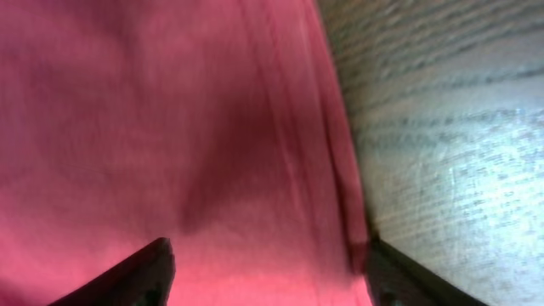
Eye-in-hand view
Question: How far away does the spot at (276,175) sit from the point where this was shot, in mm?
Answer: 90 millimetres.

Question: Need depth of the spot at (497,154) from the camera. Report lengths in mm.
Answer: 78 millimetres.

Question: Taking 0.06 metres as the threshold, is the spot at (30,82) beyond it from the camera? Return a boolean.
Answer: True

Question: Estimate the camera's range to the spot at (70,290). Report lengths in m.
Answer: 0.132 metres.

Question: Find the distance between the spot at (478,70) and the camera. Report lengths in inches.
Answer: 2.8 inches.

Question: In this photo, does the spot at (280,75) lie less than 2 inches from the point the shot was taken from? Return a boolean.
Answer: False

